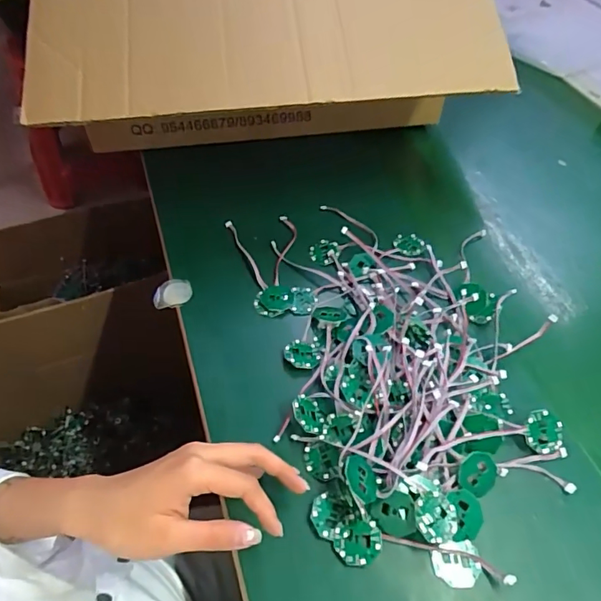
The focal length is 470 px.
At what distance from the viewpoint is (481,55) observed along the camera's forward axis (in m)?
0.473

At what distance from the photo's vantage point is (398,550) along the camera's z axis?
358 mm

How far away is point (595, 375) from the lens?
0.889 metres

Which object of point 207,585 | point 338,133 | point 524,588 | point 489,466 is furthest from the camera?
point 338,133

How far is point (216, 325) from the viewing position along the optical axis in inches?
19.60

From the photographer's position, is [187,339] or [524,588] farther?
[187,339]

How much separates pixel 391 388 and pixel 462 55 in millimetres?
335

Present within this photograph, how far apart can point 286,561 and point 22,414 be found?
811 mm

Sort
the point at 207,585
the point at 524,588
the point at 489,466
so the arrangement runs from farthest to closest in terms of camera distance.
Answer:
the point at 207,585, the point at 489,466, the point at 524,588

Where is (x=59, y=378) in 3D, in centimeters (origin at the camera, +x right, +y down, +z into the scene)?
(-48.5, 15.6, 92.3)

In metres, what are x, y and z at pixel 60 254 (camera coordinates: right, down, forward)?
(-0.612, -0.118, 1.168)

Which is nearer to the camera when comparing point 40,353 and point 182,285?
point 182,285

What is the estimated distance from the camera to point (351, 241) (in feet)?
1.769

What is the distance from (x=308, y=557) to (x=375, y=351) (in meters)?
0.178

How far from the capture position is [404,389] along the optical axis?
1.398 ft

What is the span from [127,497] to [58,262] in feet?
3.402

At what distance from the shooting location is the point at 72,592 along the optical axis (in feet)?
1.093

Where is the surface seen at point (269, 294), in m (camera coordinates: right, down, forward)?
(-0.033, -0.006, 0.499)

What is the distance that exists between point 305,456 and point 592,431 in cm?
77.2

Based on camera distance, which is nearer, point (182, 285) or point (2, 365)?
point (182, 285)

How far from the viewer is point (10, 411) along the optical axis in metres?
0.916

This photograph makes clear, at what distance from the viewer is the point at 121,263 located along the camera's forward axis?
117.7 centimetres

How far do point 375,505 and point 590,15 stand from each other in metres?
1.177
